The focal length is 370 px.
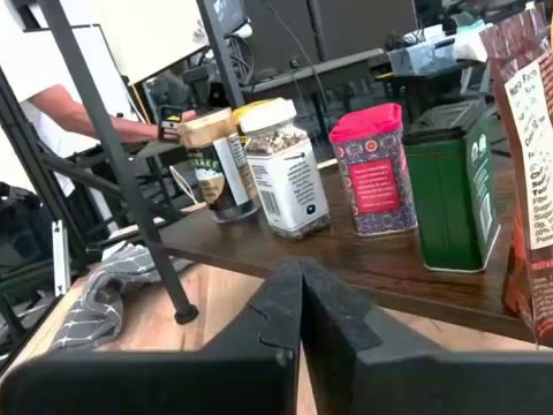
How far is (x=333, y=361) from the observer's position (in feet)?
0.23

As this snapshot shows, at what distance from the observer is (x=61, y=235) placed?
696 mm

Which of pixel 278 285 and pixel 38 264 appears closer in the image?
pixel 278 285

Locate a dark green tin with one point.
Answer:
(453,186)

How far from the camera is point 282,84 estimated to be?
50.38 inches

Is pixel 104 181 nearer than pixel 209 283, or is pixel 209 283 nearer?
pixel 209 283

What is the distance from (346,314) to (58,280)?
717mm

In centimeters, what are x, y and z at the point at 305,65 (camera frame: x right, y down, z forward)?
(11.8, -57.2, 150.5)

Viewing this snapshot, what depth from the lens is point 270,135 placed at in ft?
1.00

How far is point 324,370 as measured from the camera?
0.253 ft

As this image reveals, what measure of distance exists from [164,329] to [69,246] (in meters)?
0.41

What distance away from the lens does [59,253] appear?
0.68 metres

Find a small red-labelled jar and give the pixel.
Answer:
(372,168)

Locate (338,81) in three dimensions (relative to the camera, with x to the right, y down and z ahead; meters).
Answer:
(0.217, -0.445, 1.325)

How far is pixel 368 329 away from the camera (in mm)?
65

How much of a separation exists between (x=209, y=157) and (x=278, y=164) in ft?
0.43

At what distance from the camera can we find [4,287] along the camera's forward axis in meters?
0.74

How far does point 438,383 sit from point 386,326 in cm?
2.9

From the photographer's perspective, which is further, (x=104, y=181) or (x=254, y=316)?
(x=104, y=181)
